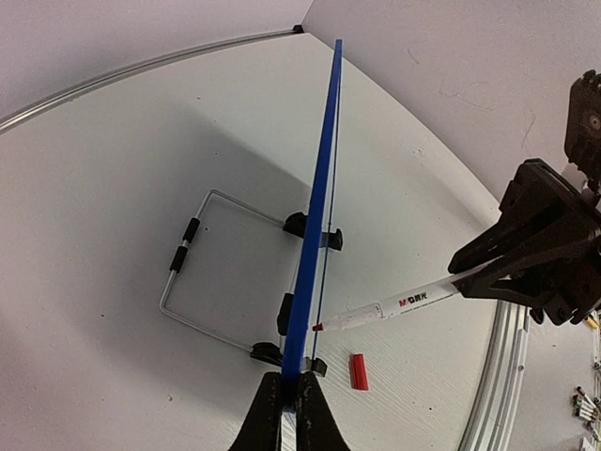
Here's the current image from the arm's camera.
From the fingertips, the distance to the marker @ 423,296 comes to 0.086 m.
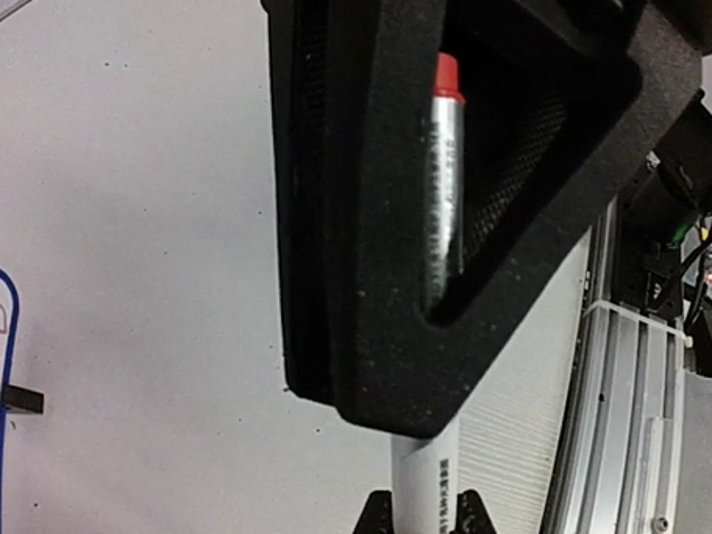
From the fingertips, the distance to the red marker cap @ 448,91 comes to 0.076 m.
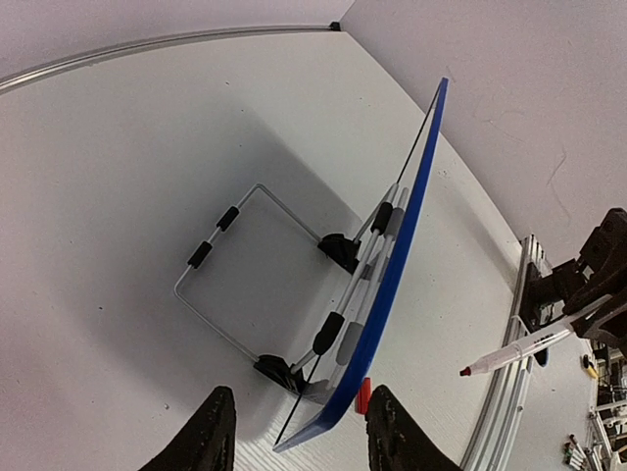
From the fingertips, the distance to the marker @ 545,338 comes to 0.125 m.
